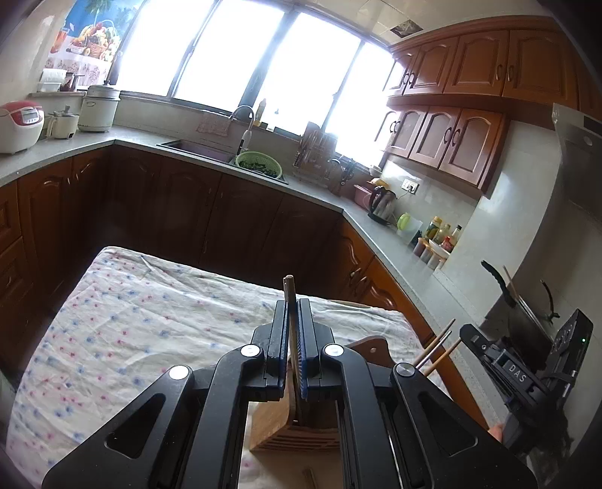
Operator: whats closer to the camera pixel [186, 278] or pixel [266, 138]
Reply in plain English.
Robot: In the depth comparison of pixel [186, 278] and pixel [266, 138], the closer one is pixel [186, 278].
Operator: Depth reading at pixel [126, 125] (m)? Round it. Reply in plain English.
Robot: Pixel [126, 125] sits 1.3 m from the camera.
Operator: Quick one: pixel [95, 300] nearer the lens than pixel [392, 251]?
Robot: yes
Operator: Range to pixel [212, 252] (m)? Round it. Reply in plain English.
Robot: Pixel [212, 252] has a depth from the camera of 1.4 m.
